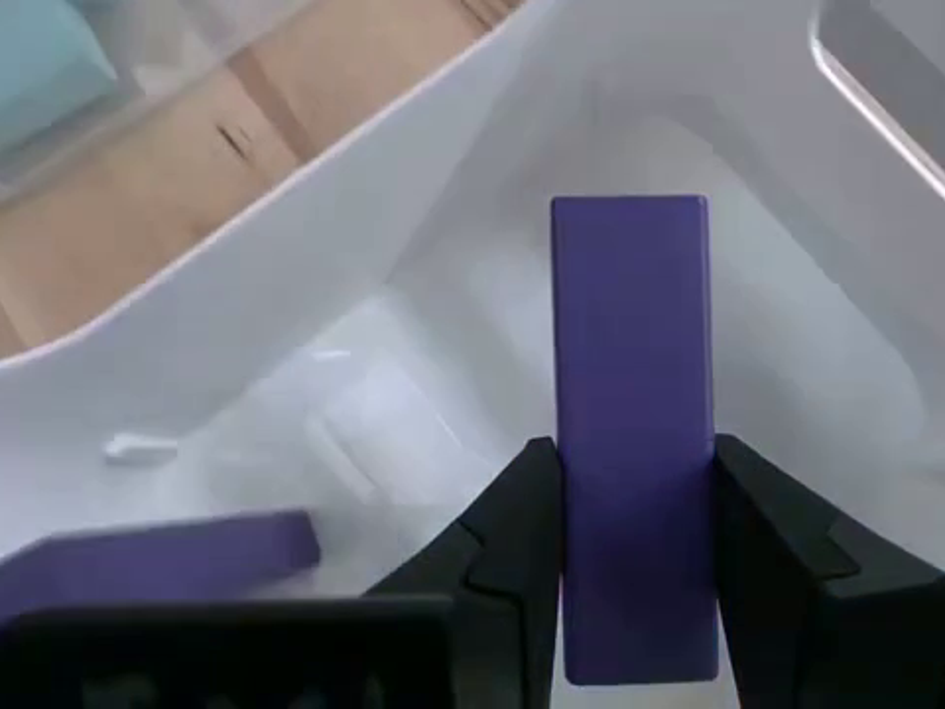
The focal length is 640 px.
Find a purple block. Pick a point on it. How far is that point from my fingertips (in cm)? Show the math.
Where the fingertips would meet: pixel (630, 466), depth ≈ 10.9 cm
Purple block: pixel (627, 239), depth ≈ 9.4 cm
Forward = object depth − fingertip depth = 9.4 − 10.9 = -1.5 cm
Right of the fingertips ≈ -0.2 cm
Down from the fingertips ≈ -3.6 cm
Straight-line distance = √(forward² + right² + down²) = √((-1.5)² + (-0.2)² + (-3.6)²) = 3.9 cm
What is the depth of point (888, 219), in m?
0.14
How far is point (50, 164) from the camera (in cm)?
17.8
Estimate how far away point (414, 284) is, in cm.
17.0
